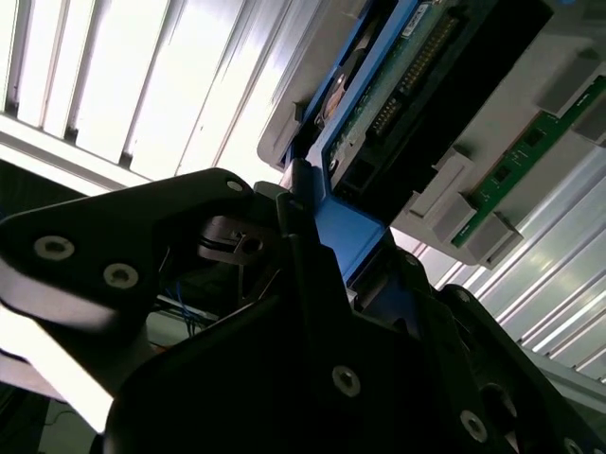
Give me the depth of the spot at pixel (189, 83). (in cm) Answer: 24.8 cm
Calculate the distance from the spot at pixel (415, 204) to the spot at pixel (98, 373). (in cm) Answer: 24.8 cm
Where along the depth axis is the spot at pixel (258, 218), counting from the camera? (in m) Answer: 0.110 m
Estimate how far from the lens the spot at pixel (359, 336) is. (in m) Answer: 0.082 m
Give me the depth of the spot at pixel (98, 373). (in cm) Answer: 6.3 cm
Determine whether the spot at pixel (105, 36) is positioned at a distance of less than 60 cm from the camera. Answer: yes
